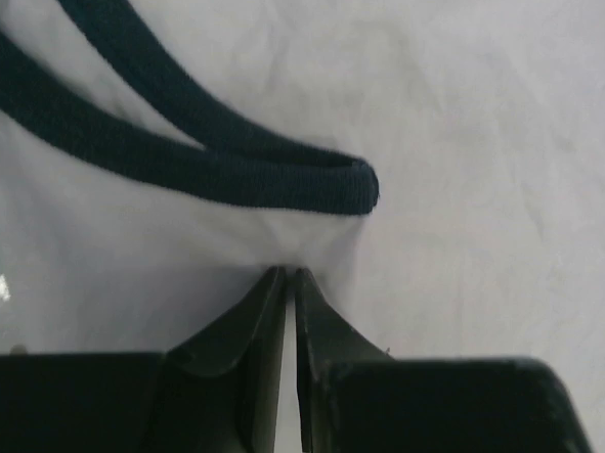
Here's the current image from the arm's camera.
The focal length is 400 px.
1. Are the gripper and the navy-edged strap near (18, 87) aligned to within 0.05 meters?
nope
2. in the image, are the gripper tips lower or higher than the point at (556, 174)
lower
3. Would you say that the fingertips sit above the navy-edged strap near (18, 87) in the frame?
nope
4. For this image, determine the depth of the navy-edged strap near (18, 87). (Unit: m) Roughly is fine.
roughly 0.10 meters
